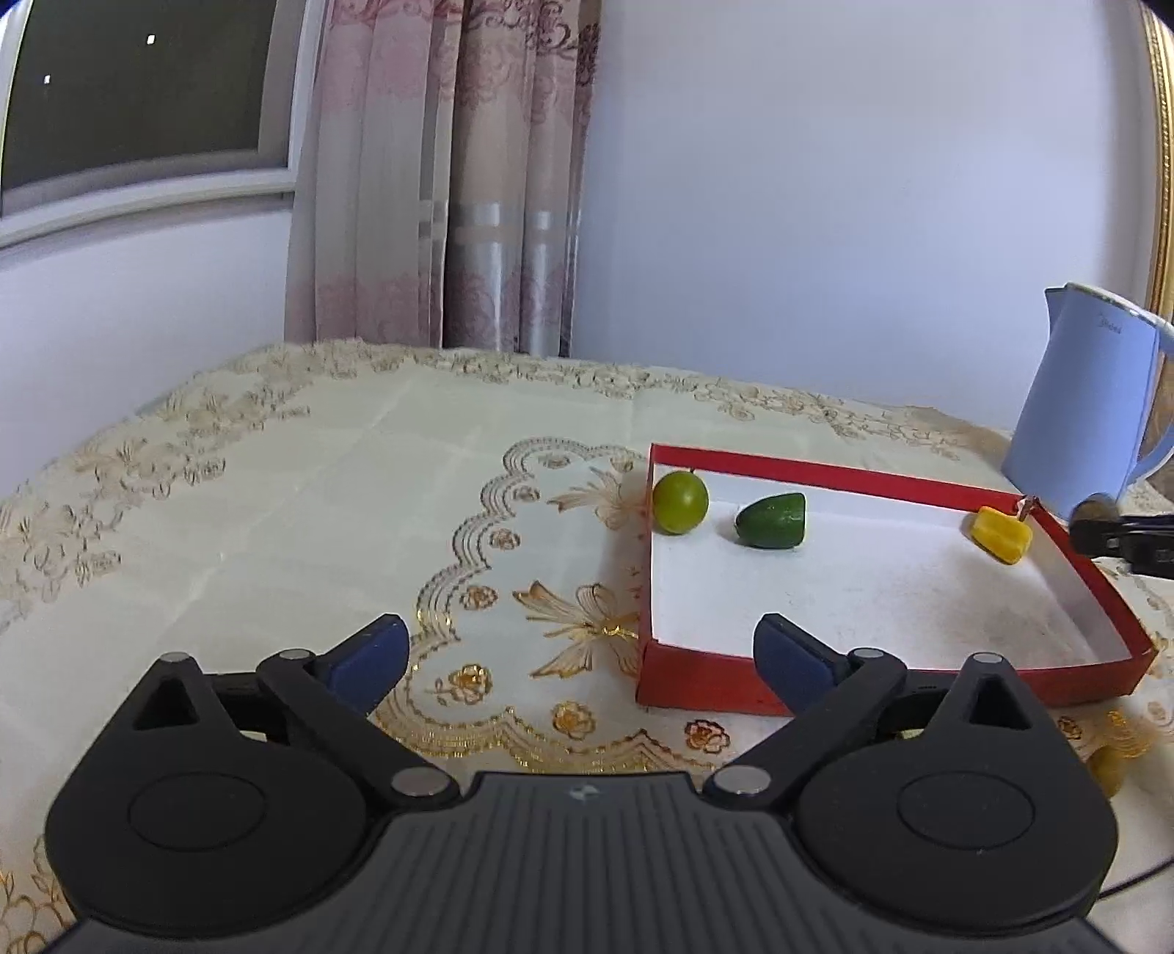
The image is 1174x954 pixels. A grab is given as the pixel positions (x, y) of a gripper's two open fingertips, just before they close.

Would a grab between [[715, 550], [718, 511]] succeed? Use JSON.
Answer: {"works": false, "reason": "slips"}

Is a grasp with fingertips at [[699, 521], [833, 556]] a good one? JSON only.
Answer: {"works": false, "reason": "blocked"}

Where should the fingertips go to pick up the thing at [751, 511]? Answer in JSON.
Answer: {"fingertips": [[717, 534], [815, 547]]}

